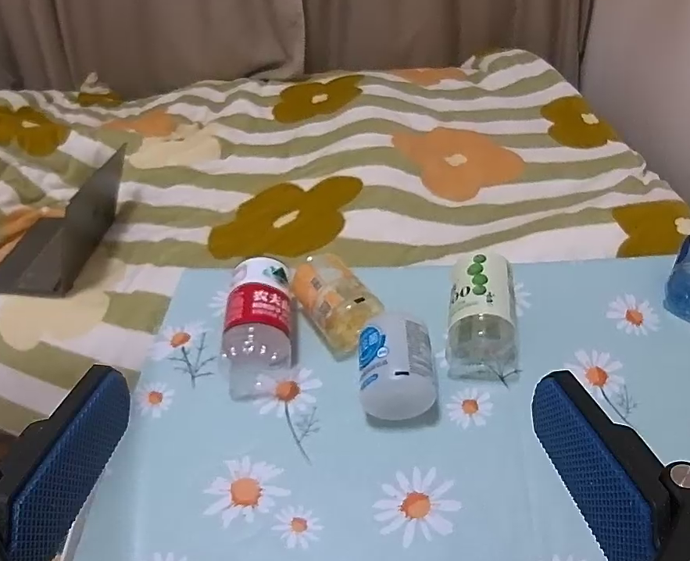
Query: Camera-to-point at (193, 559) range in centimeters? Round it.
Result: 31
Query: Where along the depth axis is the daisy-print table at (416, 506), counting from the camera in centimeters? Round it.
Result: 34
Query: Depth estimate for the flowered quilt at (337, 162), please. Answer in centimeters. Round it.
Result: 100
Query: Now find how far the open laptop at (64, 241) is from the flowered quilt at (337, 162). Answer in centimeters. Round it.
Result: 57
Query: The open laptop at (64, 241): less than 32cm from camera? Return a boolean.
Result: False
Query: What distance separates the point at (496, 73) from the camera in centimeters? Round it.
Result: 135
